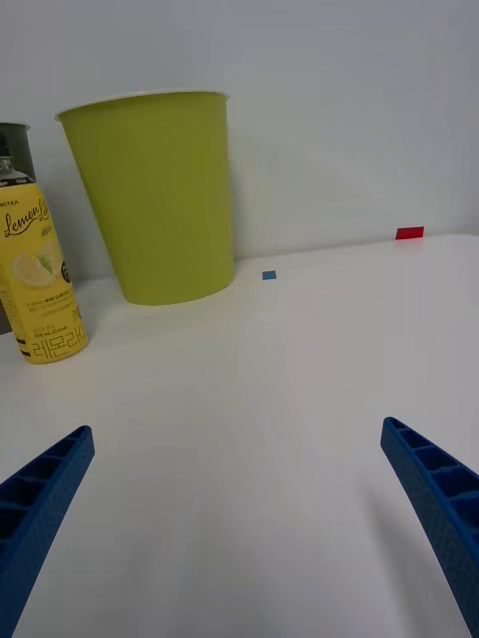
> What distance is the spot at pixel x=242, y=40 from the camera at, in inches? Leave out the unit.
20
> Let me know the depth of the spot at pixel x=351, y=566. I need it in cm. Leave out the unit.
16
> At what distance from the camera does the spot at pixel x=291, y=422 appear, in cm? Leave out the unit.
25
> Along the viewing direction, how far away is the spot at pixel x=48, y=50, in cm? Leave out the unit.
51
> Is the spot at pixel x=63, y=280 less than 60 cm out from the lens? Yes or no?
Yes
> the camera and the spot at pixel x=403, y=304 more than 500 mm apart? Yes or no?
No
